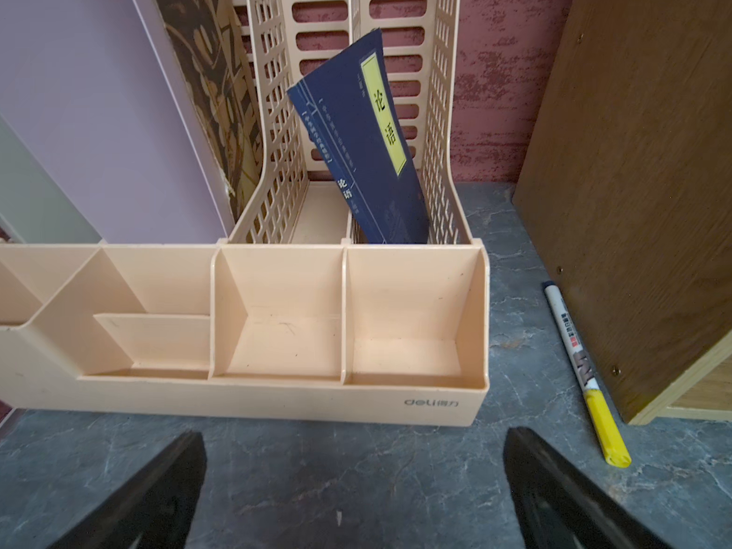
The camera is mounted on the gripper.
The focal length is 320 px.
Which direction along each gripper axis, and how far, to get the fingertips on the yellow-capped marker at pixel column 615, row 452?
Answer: 15.1 cm to the right, 8.4 cm down, 5.5 cm forward
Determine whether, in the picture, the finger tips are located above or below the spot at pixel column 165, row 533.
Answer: above
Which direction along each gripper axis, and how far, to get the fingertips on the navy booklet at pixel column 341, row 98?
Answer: 1.0 cm to the left, 8.7 cm up, 18.1 cm forward
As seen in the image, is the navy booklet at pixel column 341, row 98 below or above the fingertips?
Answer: above
